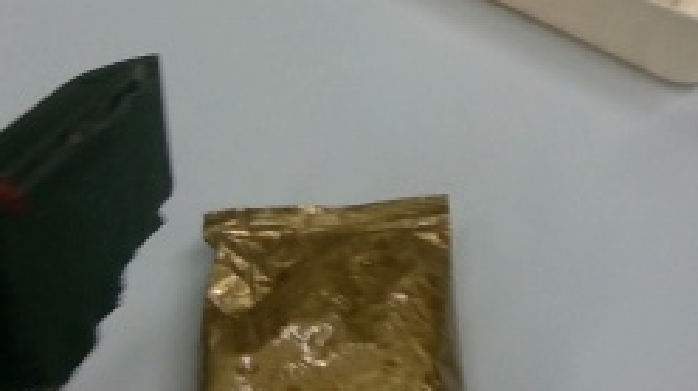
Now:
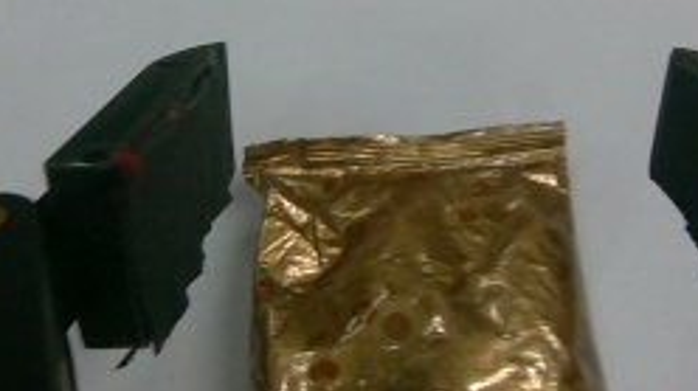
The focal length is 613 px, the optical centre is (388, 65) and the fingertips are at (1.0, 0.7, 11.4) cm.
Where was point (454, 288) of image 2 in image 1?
[350, 314]
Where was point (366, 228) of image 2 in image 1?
[291, 273]
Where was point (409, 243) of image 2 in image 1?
[321, 282]
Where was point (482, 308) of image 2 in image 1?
[369, 326]
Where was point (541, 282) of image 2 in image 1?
[416, 310]
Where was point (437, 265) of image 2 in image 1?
[340, 298]
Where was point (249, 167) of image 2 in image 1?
[207, 229]
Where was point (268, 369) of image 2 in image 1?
[209, 370]
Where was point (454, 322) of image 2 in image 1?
[347, 336]
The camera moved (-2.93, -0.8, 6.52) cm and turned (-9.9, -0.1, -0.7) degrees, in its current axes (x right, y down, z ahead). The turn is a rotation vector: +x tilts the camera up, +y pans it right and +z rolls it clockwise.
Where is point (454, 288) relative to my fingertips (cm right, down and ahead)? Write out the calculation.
Same point in image 1: (350, 314)
Lens distortion: small
With the camera's turn undone = (350, 314) rotated by (9.9, 0.1, 0.7) degrees = (351, 197)
Disparity in x = 351 - 454 = -103 px
Pixels from centre = 351 - 388 = -37 px
Depth = (focal length · move right - pixels from centre · move ahead) / disparity = (613 · (-2.93) - (-37) · 6.52) / (-103) = (-1796.09 - (-241.24)) / (-103) = -1554.85 / (-103) = 15.1 cm
Right of the camera = (x - centre x) · depth / focal length = (454 - 388) · 15.1 / 613 = 1.6 cm
Down from the camera = (y - centre y) · depth / focal length = (288 - 65) · 15.1 / 613 = 5.5 cm
From the fingertips = (right, down, depth) - fingertips = (1.6, 5.5, 15.1) - (1.0, 0.7, 11.4) = (0.6, 4.8, 3.7) cm
If I closed now, would that point be between the fingertips? no
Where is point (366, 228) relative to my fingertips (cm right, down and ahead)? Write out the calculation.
Same point in image 1: (291, 273)
Lens distortion: small
With the camera's turn undone = (291, 273) rotated by (9.9, 0.1, 0.7) degrees = (294, 159)
Disparity in x = 294 - 366 = -72 px
Pixels from centre = 294 - 388 = -94 px
Depth = (focal length · move right - pixels from centre · move ahead) / disparity = (613 · (-2.93) - (-94) · 6.52) / (-72) = (-1796.09 - (-612.88)) / (-72) = -1183.21 / (-72) = 16.4 cm
Right of the camera = (x - centre x) · depth / focal length = (366 - 388) · 16.4 / 613 = -0.6 cm
Down from the camera = (y - centre y) · depth / focal length = (228 - 65) · 16.4 / 613 = 4.4 cm
From the fingertips = (right, down, depth) - fingertips = (-0.6, 4.4, 16.4) - (1.0, 0.7, 11.4) = (-1.6, 3.7, 5.0) cm
If I closed now, would that point be between the fingertips? no
